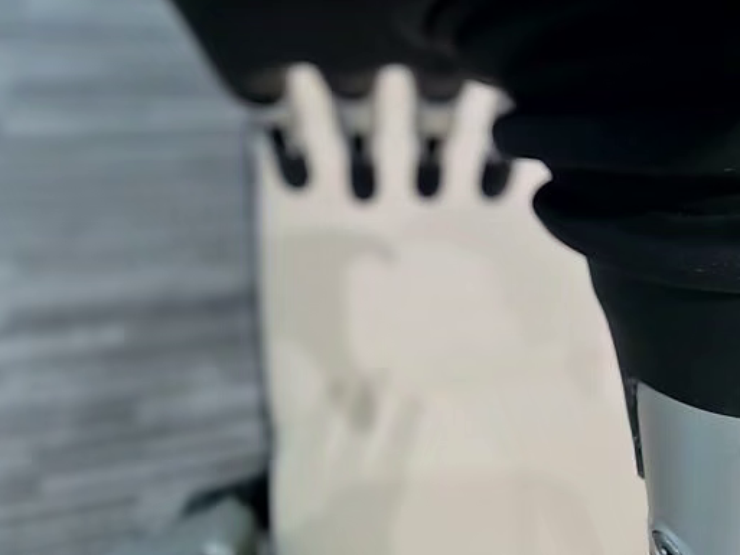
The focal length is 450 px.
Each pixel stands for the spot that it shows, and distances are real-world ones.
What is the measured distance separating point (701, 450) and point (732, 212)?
56 mm

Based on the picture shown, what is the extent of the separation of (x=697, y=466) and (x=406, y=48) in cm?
12.3

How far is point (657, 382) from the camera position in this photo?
92 mm

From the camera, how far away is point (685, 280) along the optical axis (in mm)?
70

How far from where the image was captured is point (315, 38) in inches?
4.57

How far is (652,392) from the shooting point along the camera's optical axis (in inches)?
3.70

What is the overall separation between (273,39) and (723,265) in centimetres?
10.9

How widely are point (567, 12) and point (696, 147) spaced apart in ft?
0.086

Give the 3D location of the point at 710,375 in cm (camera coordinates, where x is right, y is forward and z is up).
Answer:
(6.6, 8.2, -1.9)

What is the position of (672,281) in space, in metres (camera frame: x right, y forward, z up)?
(0.051, 0.072, -0.001)

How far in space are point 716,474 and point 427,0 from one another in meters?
0.113

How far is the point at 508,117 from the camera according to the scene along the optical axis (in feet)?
0.271

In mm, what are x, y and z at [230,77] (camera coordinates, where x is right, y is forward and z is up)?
(-34, 115, 49)

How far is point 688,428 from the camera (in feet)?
0.297

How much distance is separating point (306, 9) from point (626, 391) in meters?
0.119

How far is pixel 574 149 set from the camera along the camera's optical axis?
0.233ft

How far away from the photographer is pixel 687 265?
0.224 ft

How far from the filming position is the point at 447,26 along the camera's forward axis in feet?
0.295
